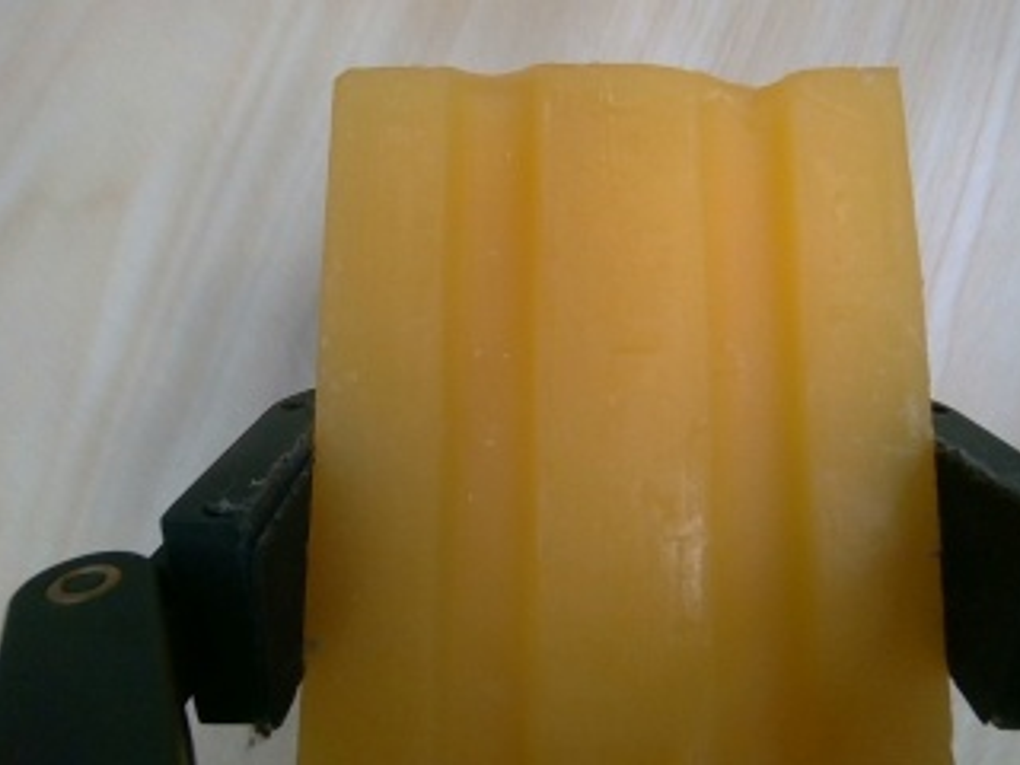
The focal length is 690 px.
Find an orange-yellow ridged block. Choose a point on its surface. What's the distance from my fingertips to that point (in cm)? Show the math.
Where the fingertips would meet: pixel (601, 428), depth ≈ 11.4 cm
Orange-yellow ridged block: pixel (616, 415), depth ≈ 7.4 cm
Forward = object depth - fingertip depth = 7.4 - 11.4 = -4.0 cm
Right of the fingertips ≈ -0.2 cm
Down from the fingertips ≈ -0.4 cm
Straight-line distance = √(forward² + right² + down²) = √((-4.0)² + (-0.2)² + (-0.4)²) = 4.0 cm
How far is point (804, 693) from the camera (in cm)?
7.2
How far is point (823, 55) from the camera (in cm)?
13.8
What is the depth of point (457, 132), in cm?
8.0
